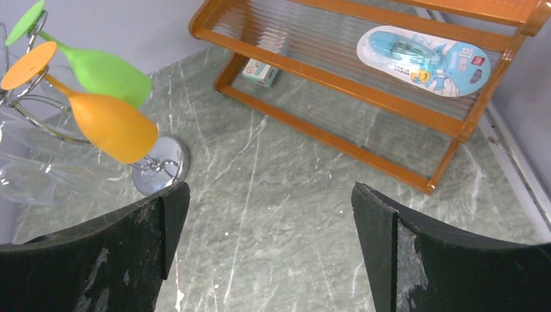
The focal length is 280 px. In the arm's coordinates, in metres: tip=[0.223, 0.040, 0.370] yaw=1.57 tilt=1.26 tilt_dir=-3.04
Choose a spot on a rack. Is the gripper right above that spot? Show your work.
Rack: pixel (324, 25)
Going straight down, the gripper lands at: (345, 241)
Error right in the picture ≈ 0.010 m, after correcting for the viewing angle (in raw pixels, the point is left of the landing spot)
Error up in the picture ≈ 0.317 m
Picture right, in the arm's axes = (cos(yaw), sin(yaw)) = (cos(1.57), sin(1.57)) = (0.001, 1.000)
Picture up, in the arm's axes = (-sin(yaw), cos(yaw)) = (-1.000, 0.001)
Move = error right × picture right + error up × picture up = 0.010 × (0.001, 1.000) + 0.317 × (-1.000, 0.001) = (-0.317, 0.010) m
Target = tip + move = (0.223, 0.040) + (-0.317, 0.010) = (-0.094, 0.050) m
Length of the move = √((-0.317)² + 0.010²) = 0.317 m
Lined up (within 0.02 m)? 0.317 ≥ 0.02, so no
